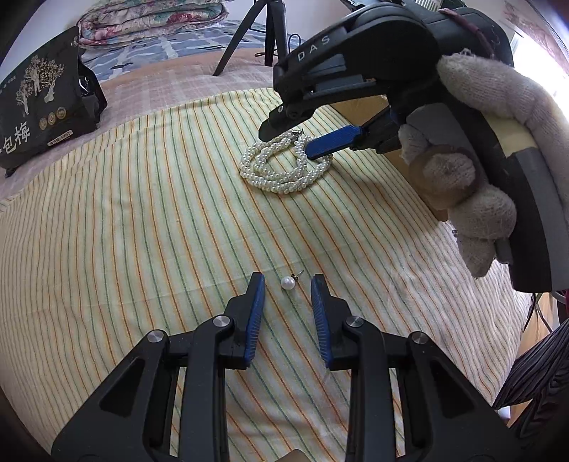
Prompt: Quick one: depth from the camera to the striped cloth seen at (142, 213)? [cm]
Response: Around 13 centimetres

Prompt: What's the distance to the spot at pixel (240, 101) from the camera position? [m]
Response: Around 0.23 metres

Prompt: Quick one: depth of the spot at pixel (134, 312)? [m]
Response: Around 0.10 metres

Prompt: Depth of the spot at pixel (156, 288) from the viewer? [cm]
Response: Around 11 centimetres

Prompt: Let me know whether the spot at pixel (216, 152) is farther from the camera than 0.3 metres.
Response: No

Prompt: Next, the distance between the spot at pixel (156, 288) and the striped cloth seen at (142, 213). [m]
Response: Around 0.06 metres

